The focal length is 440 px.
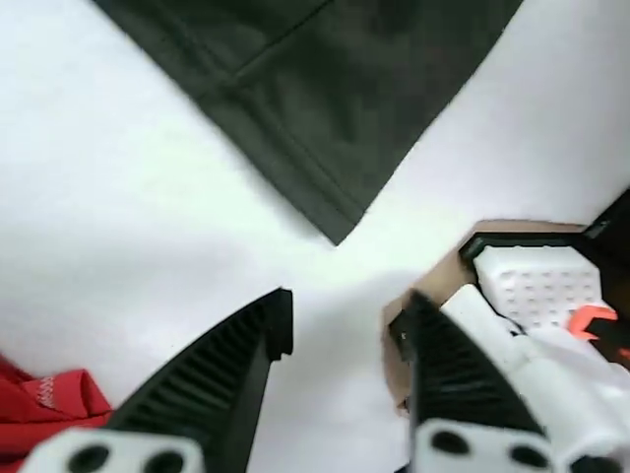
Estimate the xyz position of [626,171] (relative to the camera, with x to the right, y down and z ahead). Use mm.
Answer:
(145, -30, 207)

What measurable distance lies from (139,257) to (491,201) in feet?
0.512

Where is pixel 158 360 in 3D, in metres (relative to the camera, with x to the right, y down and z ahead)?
(-0.075, 0.060, 0.216)

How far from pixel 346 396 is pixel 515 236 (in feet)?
0.415

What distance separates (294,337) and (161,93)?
130 mm

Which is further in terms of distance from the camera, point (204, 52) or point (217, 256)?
point (217, 256)

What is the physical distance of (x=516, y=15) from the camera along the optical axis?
0.529 ft

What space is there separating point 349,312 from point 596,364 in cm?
11.3

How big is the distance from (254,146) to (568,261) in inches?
6.14

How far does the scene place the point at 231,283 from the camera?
20.0 centimetres

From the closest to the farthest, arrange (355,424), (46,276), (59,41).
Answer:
(59,41), (46,276), (355,424)

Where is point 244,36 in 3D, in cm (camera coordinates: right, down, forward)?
(-2.3, -6.6, 14.9)

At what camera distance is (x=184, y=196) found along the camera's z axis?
175 mm

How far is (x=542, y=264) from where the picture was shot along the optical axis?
207 millimetres

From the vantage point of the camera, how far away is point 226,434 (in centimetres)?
8.1

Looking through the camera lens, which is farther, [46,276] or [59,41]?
[46,276]

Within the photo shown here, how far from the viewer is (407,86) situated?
0.550 feet

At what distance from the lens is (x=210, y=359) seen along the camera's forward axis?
0.099m

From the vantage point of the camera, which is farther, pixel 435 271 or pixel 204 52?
pixel 435 271

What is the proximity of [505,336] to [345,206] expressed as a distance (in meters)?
0.092

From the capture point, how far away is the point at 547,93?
0.179 metres

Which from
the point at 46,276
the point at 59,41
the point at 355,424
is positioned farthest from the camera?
the point at 355,424

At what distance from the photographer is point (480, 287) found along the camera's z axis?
0.735 ft
